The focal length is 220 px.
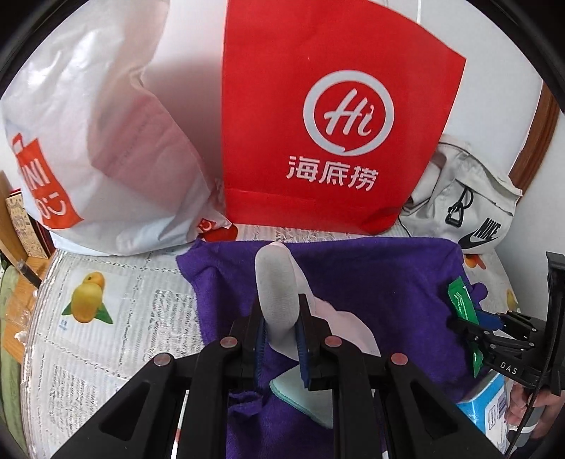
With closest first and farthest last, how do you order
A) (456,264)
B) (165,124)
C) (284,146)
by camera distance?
(165,124), (284,146), (456,264)

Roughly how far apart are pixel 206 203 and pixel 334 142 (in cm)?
15.4

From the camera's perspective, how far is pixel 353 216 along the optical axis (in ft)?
0.82

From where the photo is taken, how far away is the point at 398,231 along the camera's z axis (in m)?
0.31

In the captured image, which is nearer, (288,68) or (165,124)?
(288,68)

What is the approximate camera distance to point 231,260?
0.19m

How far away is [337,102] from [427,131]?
4.04 inches

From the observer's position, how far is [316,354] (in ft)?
0.23

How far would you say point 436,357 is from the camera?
0.575 ft

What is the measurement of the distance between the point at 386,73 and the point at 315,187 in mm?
140

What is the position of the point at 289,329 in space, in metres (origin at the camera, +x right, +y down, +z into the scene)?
(0.005, 0.039, 0.095)

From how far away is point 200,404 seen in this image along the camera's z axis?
44 mm

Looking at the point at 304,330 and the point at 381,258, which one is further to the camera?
the point at 381,258

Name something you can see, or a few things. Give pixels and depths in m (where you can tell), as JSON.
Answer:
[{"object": "blue box", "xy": [487, 410]}, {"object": "red paper bag", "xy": [318, 117], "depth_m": 0.162}, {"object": "pale rubber glove", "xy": [277, 282], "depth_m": 0.084}, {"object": "sachet", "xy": [461, 300], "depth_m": 0.189}, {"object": "grey Nike pouch", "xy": [470, 212]}, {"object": "white plastic bag", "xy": [92, 148]}]

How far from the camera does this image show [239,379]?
0.205 ft

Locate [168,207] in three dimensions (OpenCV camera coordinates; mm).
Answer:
(-106, -36, 187)

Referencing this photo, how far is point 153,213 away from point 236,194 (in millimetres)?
94

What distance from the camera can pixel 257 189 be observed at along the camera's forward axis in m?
0.23
